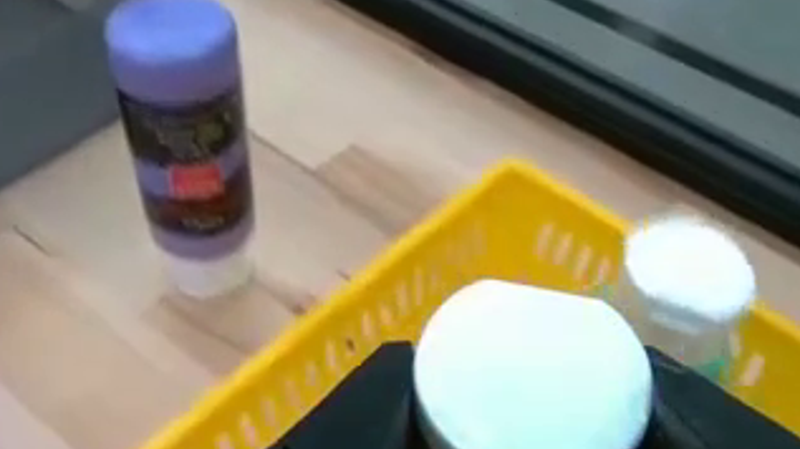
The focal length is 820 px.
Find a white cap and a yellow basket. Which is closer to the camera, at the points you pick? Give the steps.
White cap: pixel (685, 263), depth ≈ 16.8 cm
Yellow basket: pixel (523, 233), depth ≈ 25.5 cm
Depths: 16.8 < 25.5
Answer: white cap
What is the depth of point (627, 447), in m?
0.087
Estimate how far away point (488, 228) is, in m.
0.250
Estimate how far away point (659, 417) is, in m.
0.084
